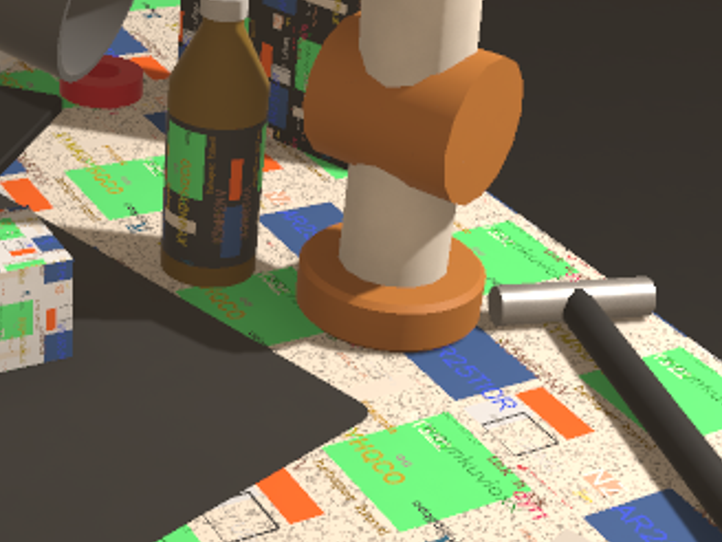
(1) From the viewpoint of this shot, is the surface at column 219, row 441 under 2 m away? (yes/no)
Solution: yes
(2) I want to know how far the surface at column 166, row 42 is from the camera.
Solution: The surface at column 166, row 42 lies at roughly 1.382 m from the camera.
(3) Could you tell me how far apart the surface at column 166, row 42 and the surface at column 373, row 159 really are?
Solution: Measured point to point, the surface at column 166, row 42 and the surface at column 373, row 159 are 0.511 m apart.
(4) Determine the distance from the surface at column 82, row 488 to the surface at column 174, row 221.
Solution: The surface at column 174, row 221 lies at a distance from the surface at column 82, row 488 of about 0.237 m.
